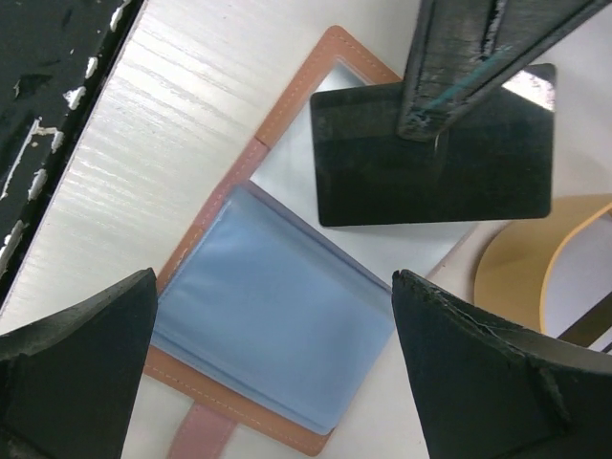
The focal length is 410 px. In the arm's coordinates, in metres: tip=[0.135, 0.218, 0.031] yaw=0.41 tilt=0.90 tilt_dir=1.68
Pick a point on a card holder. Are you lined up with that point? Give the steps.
Card holder: pixel (274, 310)
Spot straight below the gripper: (252, 268)
Offset right in the picture ≈ 0.010 m
Offset up in the picture ≈ -0.019 m
Picture right, in the arm's axes = (cos(yaw), sin(yaw)) = (cos(0.41), sin(0.41)) = (0.917, 0.399)
Picture up, in the arm's axes = (-sin(yaw), cos(yaw)) = (-0.399, 0.917)
Move = offset right * picture right + offset up * picture up = 0.010 * (0.917, 0.399) + (-0.019) * (-0.399, 0.917) = (0.017, -0.013) m
Goal = tip + move = (0.135, 0.218) + (0.017, -0.013) = (0.152, 0.205) m
Length of the move = sqrt(0.017^2 + (-0.013)^2) = 0.021 m
Lined up (within 0.02 m)? 0.021 >= 0.02, so no
